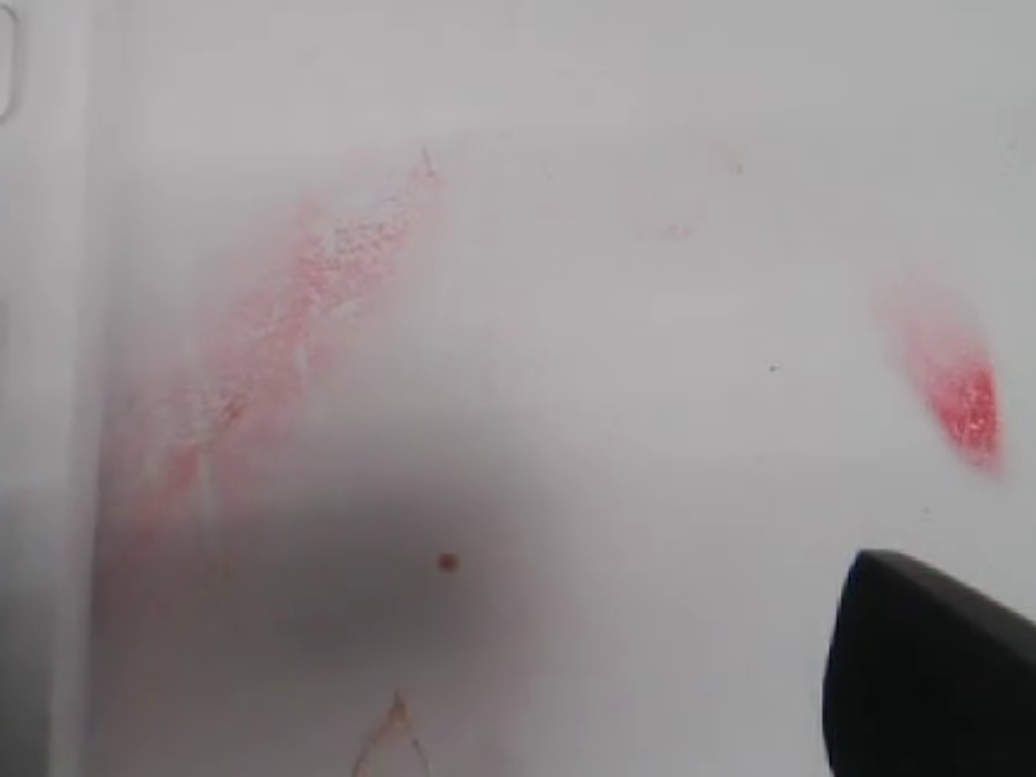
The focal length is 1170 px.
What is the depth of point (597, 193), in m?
0.192
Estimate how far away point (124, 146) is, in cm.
18.7
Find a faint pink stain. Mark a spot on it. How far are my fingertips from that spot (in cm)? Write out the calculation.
Where the fingertips would meet: at (360, 691), depth ≈ 12.0 cm
Faint pink stain: at (942, 340), depth ≈ 19.0 cm
Ahead = object depth - fingertip depth = 19.0 - 12.0 = 7.0 cm
Right of the fingertips ≈ 9.4 cm
Down from the fingertips ≈ -3.7 cm
Straight-line distance = sqrt(ahead^2 + right^2 + down^2) = sqrt(7.0^2 + 9.4^2 + (-3.7)^2) = 12.3 cm
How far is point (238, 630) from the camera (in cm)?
16.8
